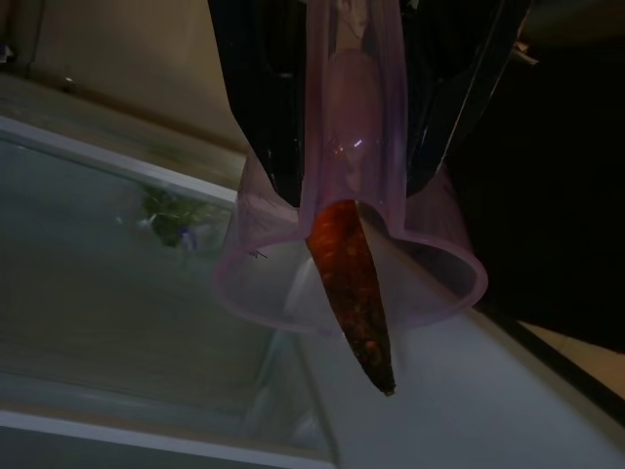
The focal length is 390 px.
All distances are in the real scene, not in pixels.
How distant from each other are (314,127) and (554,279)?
925mm

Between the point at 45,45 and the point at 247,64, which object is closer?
the point at 247,64

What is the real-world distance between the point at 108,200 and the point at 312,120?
547mm

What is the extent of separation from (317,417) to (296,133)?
0.991ft

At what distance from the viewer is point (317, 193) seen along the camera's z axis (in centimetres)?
9.0

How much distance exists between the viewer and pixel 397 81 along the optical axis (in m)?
0.083

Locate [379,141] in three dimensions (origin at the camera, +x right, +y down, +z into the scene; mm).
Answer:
(15, -23, 88)

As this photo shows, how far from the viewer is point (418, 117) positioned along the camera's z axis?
0.250 feet

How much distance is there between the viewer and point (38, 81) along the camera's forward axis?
1.885ft

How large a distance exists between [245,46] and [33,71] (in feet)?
2.259

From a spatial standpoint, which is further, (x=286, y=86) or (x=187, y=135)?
(x=187, y=135)

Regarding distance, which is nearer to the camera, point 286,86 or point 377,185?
point 286,86

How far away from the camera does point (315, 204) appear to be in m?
0.091

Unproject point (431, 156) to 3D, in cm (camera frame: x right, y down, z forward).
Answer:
(2.5, -1.8, 8.2)

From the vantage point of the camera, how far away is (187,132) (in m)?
0.619

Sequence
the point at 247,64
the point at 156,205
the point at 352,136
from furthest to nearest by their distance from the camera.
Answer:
the point at 156,205 > the point at 352,136 > the point at 247,64

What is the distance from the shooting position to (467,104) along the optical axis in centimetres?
7.1

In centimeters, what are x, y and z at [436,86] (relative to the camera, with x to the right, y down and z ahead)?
(2.2, -2.8, 6.8)

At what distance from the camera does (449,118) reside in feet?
0.242

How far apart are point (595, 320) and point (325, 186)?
3.437 ft

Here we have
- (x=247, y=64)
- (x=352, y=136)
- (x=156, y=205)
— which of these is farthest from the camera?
(x=156, y=205)

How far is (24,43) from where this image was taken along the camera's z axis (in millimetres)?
566

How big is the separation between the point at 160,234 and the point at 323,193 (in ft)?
1.688
